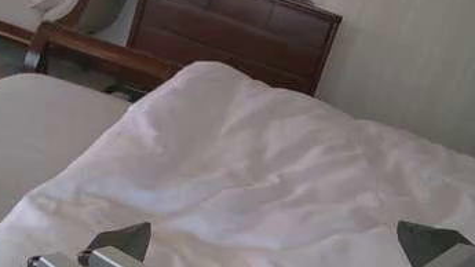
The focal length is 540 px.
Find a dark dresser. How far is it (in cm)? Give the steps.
Position in the image: (198, 13)
Endpoints: (140, 0), (326, 55)
Size in pixels = sqrt((326 - 140)^2 + (55 - 0)^2) = 194 px
Actual size ≈ 112.4 cm
Distance from the camera = focal length * actual size / size in pixels = 540 * 112.4 / 194 = 312.9 cm
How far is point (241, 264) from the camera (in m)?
0.63
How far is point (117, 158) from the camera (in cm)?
73.1
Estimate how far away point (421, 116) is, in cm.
370.8
